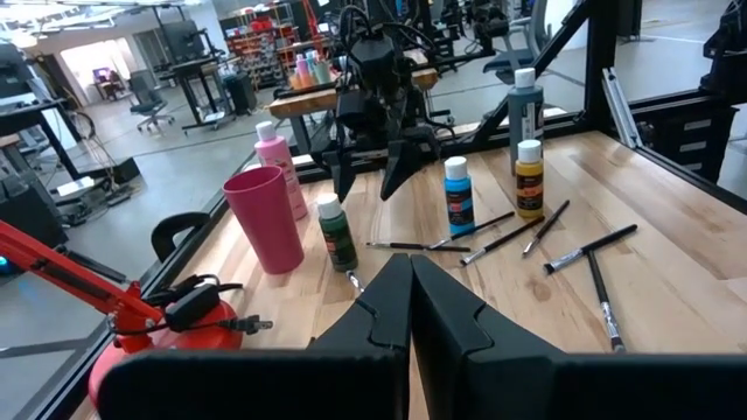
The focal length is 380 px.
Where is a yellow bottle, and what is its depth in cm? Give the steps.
Location: (530, 167)
Edge pixels: (529, 140), (529, 217)
Size in pixels = 217 - 140 = 77 px
Actual size ~ 10.2 cm
Depth = focal length * actual size / size in pixels = 380 * 10.2 / 77 = 50.3 cm
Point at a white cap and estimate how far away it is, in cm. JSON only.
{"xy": [455, 165], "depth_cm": 46.4}
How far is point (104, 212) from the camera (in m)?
3.396
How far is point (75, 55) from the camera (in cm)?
449.1
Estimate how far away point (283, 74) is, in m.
5.869
